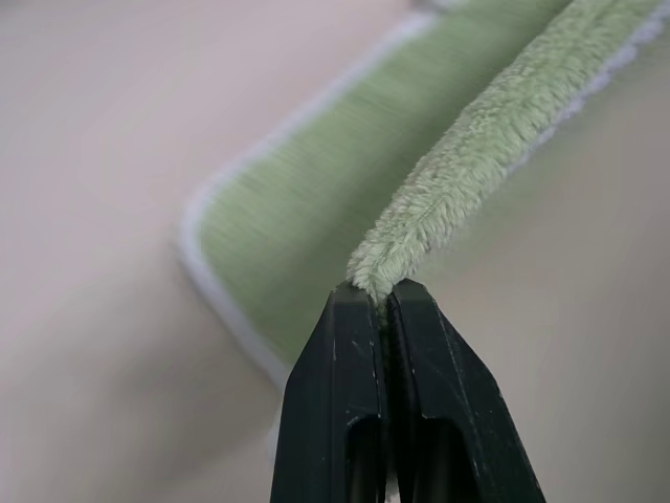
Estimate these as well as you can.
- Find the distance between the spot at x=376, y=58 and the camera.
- It's about 22.1 cm away.
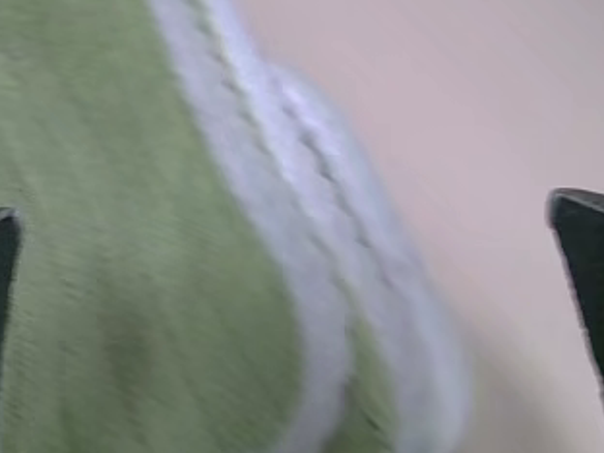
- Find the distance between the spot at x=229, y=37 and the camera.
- It's about 24.5 cm away.
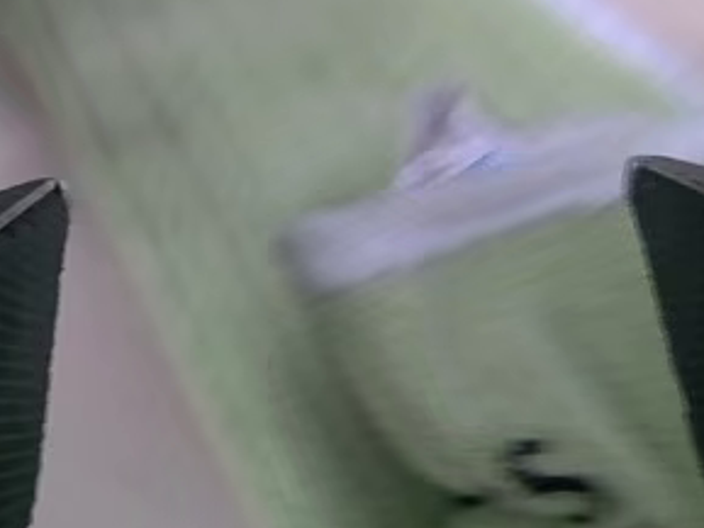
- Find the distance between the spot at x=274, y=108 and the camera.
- It's about 20.7 cm away.
